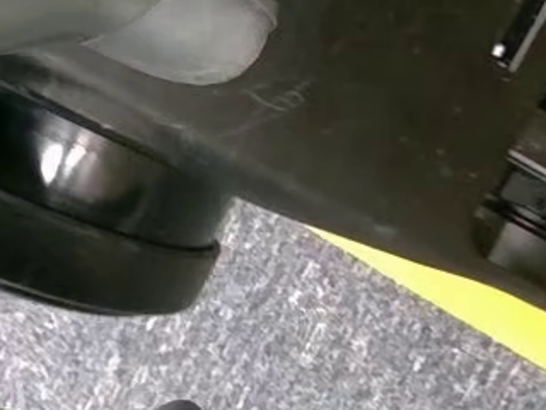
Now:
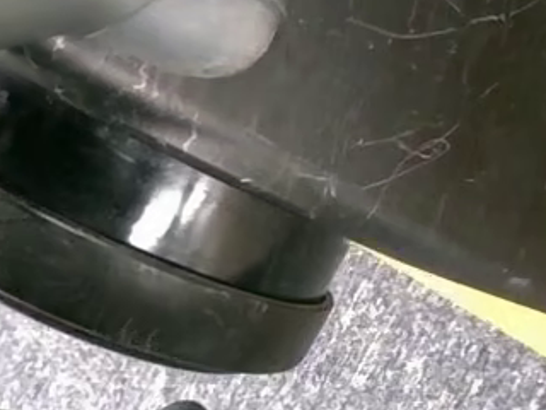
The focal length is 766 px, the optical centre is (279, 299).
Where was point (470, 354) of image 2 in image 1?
[412, 332]
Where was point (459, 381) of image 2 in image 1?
[403, 359]
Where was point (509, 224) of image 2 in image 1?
[369, 175]
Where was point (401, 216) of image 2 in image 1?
[260, 163]
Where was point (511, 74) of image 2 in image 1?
[358, 33]
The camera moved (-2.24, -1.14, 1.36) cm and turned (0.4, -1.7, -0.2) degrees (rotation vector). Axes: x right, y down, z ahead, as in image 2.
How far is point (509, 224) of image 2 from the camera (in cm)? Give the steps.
Match in image 1: (369, 175)
Lens distortion: small
Without the rotation = (369, 175) rotated by (-0.4, 1.7, 0.2) degrees = (392, 180)
Disparity in x = 392 - 509 = -117 px
Pixels from centre = 392 - 279 = 113 px
Depth = (focal length × move right - pixels from centre × move ahead) / disparity = (766 × (-2.24) - 113 × 1.36) / (-117) = (-1715.84 - 153.68) / (-117) = -1869.52 / (-117) = 16.0 cm
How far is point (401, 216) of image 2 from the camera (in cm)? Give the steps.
Match in image 1: (260, 163)
Lens distortion: small
Without the rotation = (260, 163) rotated by (-0.4, 1.7, 0.2) degrees = (283, 169)
Disparity in x = 283 - 401 = -118 px
Pixels from centre = 283 - 279 = 4 px
Depth = (focal length × move right - pixels from centre × move ahead) / disparity = (766 × (-2.24) - 4 × 1.36) / (-118) = (-1715.84 - 5.44) / (-118) = -1721.28 / (-118) = 14.6 cm
